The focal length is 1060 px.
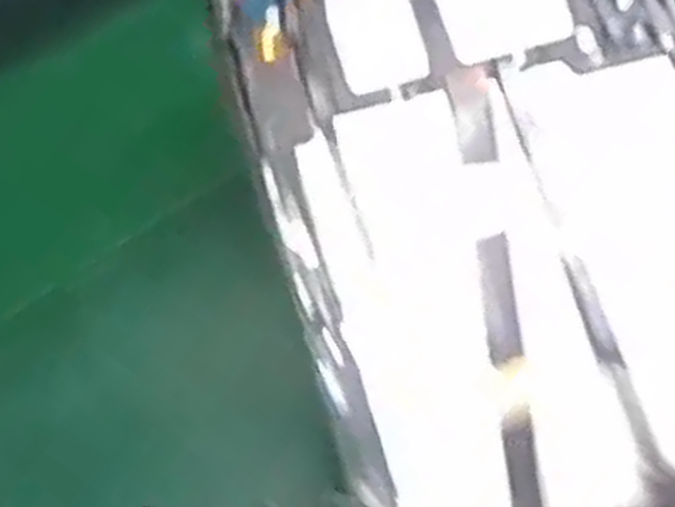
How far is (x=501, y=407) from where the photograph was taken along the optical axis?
0.34 metres

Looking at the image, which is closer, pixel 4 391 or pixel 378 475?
pixel 378 475

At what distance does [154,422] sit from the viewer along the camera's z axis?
14.78 inches

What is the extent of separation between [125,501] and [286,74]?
15.7 centimetres

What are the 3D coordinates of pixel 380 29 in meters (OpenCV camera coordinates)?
(0.015, -0.077, 0.369)

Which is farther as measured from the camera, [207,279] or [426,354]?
[207,279]

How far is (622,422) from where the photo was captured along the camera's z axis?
0.34m

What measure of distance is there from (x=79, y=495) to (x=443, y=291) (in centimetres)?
14.4

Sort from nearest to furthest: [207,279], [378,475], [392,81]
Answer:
[378,475], [392,81], [207,279]

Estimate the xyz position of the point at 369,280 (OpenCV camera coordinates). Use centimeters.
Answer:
(1.0, 0.9, 34.4)

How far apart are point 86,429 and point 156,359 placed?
1.44 inches

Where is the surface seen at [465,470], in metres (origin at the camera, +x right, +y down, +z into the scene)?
(0.040, 0.068, 0.331)

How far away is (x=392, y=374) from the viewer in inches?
13.31

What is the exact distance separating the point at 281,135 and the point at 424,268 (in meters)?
0.07

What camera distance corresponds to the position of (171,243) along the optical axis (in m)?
0.42

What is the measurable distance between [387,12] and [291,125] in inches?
2.13

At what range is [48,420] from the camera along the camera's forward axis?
37.3cm

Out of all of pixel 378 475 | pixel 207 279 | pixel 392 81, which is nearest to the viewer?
pixel 378 475

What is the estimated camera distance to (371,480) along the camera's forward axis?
1.071 ft

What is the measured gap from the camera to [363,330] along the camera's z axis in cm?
34.1

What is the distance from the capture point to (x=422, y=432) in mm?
334

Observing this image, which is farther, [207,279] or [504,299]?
[207,279]

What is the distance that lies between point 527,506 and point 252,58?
0.17 m
